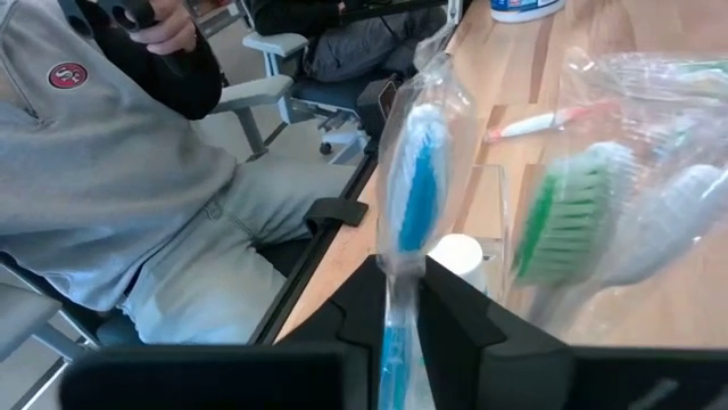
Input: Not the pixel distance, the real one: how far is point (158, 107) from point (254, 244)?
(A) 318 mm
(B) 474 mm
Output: A
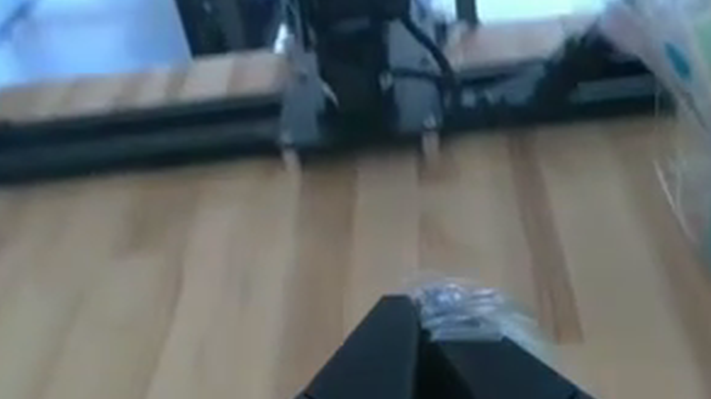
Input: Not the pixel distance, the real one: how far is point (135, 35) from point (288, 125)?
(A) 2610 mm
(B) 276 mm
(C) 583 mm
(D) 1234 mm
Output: A
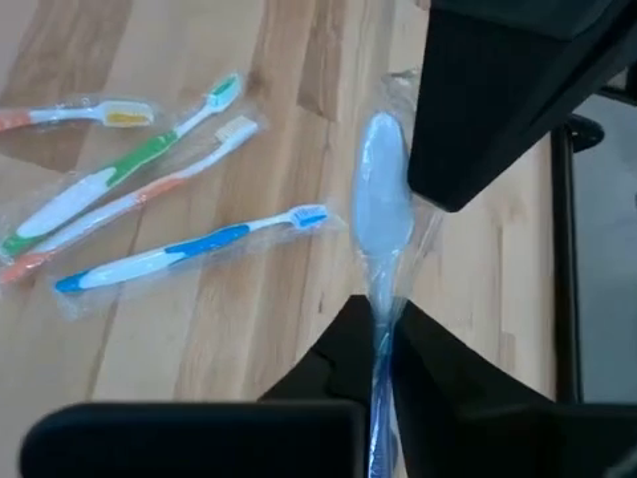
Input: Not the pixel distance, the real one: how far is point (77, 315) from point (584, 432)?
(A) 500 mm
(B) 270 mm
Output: B
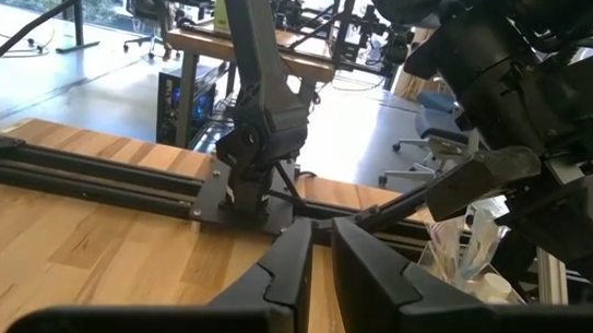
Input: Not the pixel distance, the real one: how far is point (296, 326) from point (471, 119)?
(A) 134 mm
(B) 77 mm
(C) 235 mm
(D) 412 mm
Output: C
